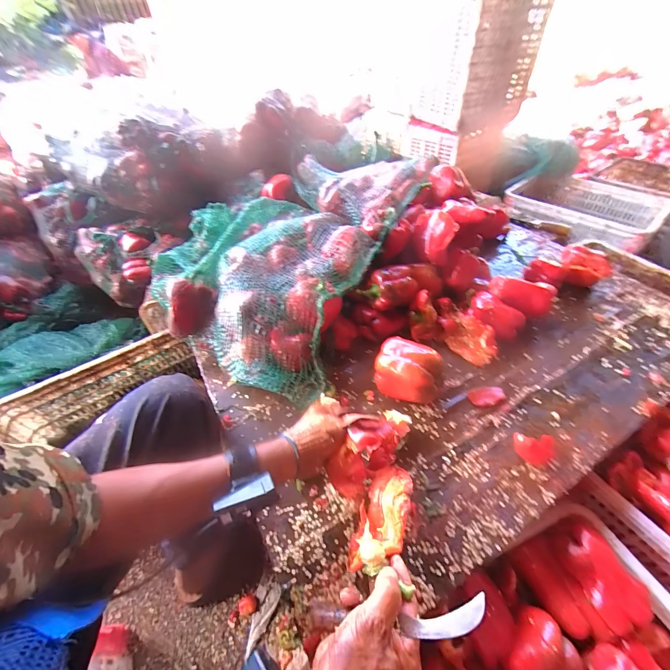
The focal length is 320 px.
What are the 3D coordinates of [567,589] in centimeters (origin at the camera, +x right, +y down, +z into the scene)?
(33.5, 36.8, 45.6)

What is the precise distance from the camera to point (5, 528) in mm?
250

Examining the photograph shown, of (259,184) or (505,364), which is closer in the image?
(505,364)

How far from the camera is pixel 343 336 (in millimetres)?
656

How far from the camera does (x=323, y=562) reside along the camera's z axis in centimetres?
43.2

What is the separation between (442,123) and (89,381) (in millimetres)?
1533

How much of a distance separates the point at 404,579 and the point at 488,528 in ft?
0.587

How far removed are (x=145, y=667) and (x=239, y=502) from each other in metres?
0.609

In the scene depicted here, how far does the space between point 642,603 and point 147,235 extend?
133.4 cm

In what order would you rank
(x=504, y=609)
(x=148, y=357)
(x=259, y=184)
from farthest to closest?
(x=259, y=184)
(x=148, y=357)
(x=504, y=609)

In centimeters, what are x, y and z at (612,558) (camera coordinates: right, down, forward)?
(39.4, 31.6, 44.8)

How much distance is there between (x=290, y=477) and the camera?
1.369 ft

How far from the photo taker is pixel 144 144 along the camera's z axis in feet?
3.023

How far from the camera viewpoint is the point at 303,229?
681mm

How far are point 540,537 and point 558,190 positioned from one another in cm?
178.3

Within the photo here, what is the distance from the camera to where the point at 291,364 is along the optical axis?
1.877 feet

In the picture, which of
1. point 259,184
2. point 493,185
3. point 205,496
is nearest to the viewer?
point 205,496

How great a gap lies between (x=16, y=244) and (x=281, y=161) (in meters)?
1.409

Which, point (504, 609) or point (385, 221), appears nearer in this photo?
point (504, 609)

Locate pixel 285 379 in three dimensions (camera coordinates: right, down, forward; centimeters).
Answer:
(-8.6, 7.8, 55.0)

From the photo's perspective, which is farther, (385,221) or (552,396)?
(385,221)

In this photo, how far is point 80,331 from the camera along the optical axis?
121.7cm

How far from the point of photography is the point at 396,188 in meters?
0.772
